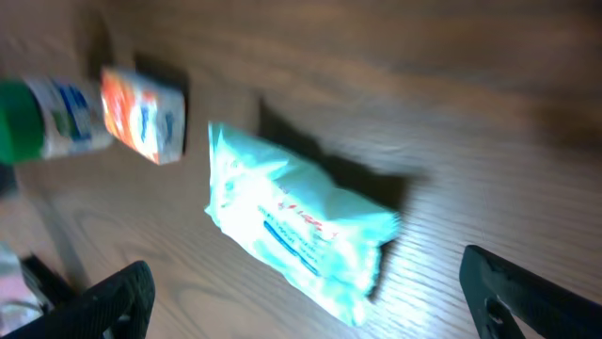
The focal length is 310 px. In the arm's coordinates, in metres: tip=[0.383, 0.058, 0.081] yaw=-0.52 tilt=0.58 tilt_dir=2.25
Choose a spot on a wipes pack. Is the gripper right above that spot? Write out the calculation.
Wipes pack: at (308, 226)
Where the gripper would land: (367, 216)
Gap right in the picture ≈ -0.027 m
Gap up in the picture ≈ -0.009 m
Picture right, in the arm's axes = (cos(yaw), sin(yaw)) = (cos(-0.52), sin(-0.52)) = (0.868, -0.497)
Picture up, in the arm's axes = (-sin(yaw), cos(yaw)) = (0.497, 0.868)
Move = gap right × picture right + gap up × picture up = -0.027 × (0.868, -0.497) + (-0.009) × (0.497, 0.868) = (-0.028, 0.006) m
New position = tip + move = (0.383, 0.058) + (-0.028, 0.006) = (0.355, 0.064) m
Distance to move = √((-0.028)² + 0.006²) = 0.029 m
Lined up (within 0.02 m)? 0.029 ≥ 0.02, so no
